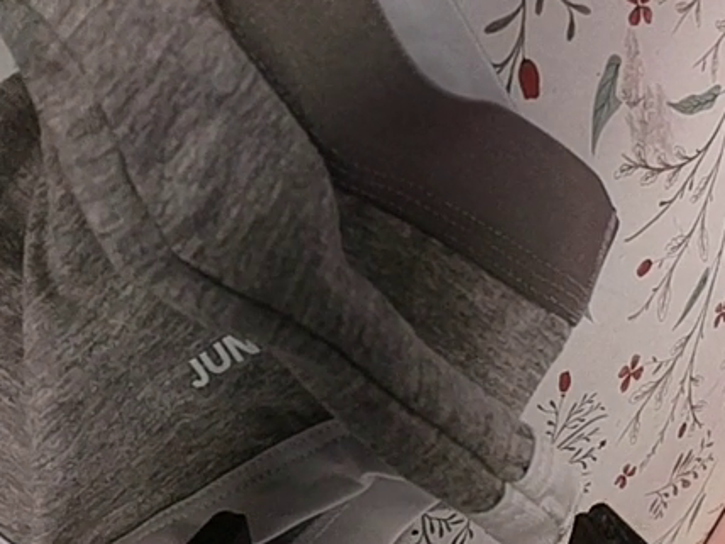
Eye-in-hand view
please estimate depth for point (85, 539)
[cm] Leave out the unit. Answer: 11.1
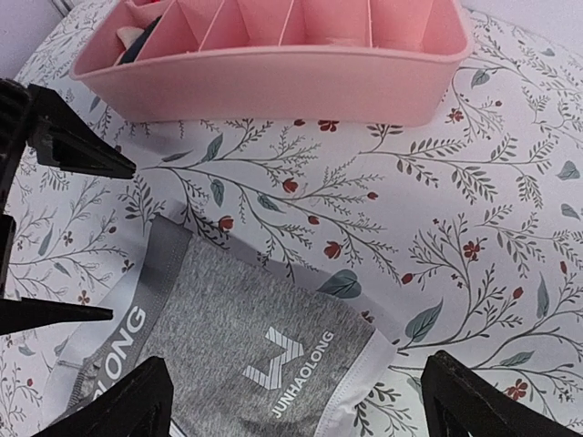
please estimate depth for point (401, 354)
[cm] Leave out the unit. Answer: 17.2
